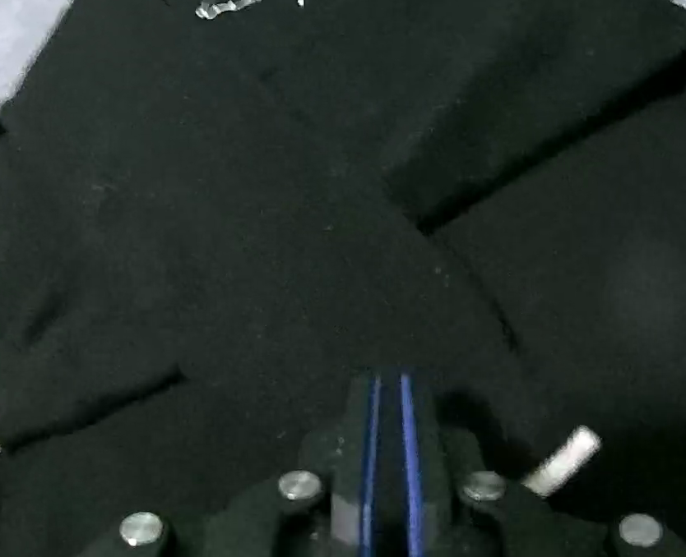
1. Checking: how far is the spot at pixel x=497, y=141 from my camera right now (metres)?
0.174 metres
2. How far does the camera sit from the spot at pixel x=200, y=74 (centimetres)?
24.9 centimetres
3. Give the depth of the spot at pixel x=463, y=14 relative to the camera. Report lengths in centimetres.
19.7 centimetres
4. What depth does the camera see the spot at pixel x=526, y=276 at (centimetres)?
16.0 centimetres
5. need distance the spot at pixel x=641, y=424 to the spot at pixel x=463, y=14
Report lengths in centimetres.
18.0 centimetres
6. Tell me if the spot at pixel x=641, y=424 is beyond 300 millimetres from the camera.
no
